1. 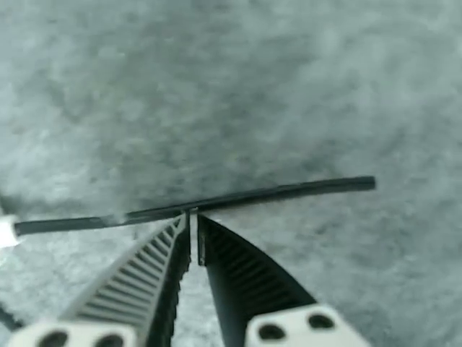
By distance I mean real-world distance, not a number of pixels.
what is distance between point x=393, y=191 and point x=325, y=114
Looks like 3.9 cm.
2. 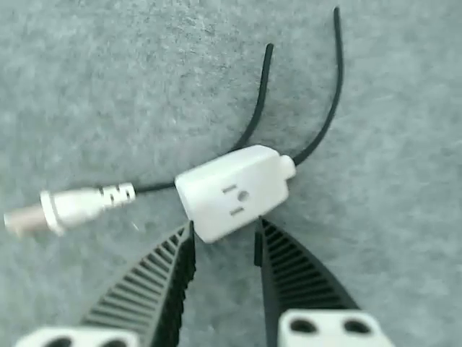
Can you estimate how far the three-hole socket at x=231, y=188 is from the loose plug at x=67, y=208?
roughly 7.0 cm
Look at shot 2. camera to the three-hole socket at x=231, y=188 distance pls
Somewhere near 14.7 cm.
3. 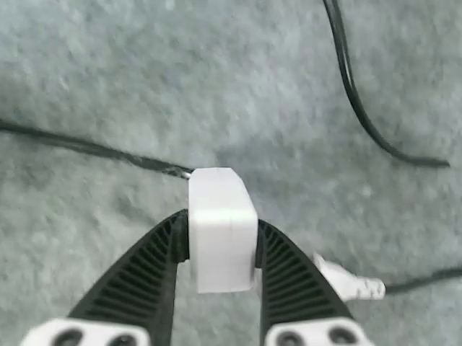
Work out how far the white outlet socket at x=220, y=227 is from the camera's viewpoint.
The depth is 11.3 cm.
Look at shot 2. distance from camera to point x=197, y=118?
Maybe 18.1 cm.
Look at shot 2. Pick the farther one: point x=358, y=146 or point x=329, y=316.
Point x=358, y=146, by depth.
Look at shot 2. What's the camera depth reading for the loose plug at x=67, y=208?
It's 13.9 cm away.
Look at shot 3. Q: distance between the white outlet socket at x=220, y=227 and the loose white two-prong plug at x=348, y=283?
About 9.6 cm.
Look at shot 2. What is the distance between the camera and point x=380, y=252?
Around 17.8 cm.
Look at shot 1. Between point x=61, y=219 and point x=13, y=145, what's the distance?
Straight line: 3.3 cm.
